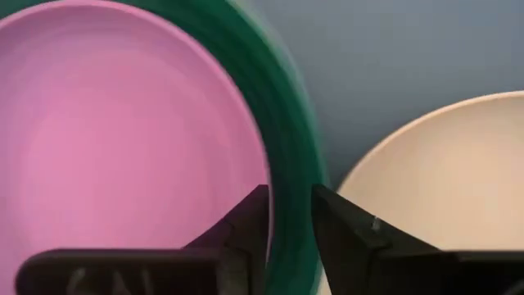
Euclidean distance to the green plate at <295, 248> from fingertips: 3 centimetres
